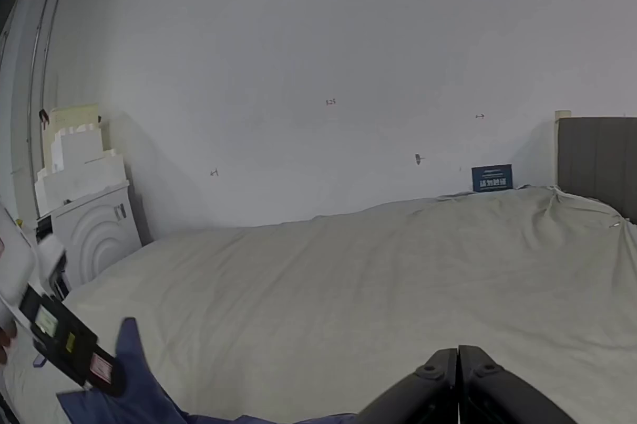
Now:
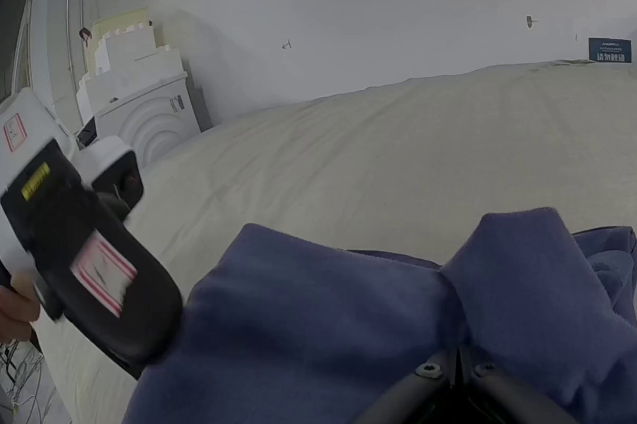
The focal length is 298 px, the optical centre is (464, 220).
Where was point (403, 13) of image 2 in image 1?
[311, 154]
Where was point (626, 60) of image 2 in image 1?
[507, 185]
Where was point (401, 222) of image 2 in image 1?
[275, 394]
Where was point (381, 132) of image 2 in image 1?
[274, 307]
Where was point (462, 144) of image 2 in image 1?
[320, 329]
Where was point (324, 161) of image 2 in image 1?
[236, 333]
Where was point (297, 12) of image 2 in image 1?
[223, 143]
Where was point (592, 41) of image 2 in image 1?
[475, 170]
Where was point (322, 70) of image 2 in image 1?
[244, 200]
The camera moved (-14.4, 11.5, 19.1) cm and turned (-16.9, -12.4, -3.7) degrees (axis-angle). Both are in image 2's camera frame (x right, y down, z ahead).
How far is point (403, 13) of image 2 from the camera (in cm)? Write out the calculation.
In image 1: (311, 154)
Lens distortion: too large to triangulate
Estimated depth ≈ 91.4 cm
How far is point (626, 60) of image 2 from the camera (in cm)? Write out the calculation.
In image 1: (507, 185)
Lens distortion: too large to triangulate
Estimated depth ≈ 93.9 cm
